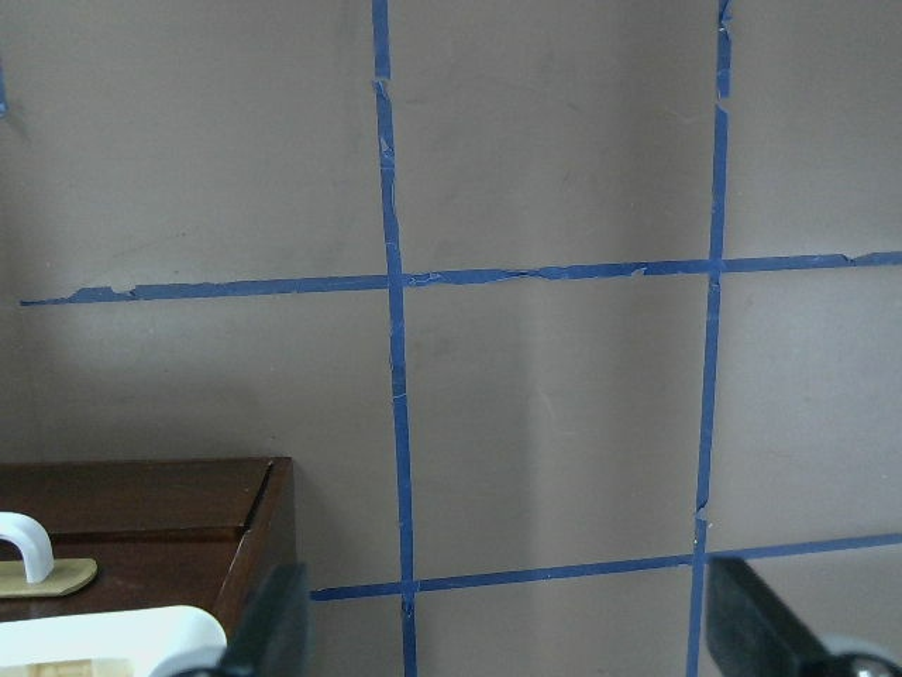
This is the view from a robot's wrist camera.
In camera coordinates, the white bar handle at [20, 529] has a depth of 308 mm.
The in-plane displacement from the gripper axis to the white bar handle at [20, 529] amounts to 219 mm left and 46 mm down.
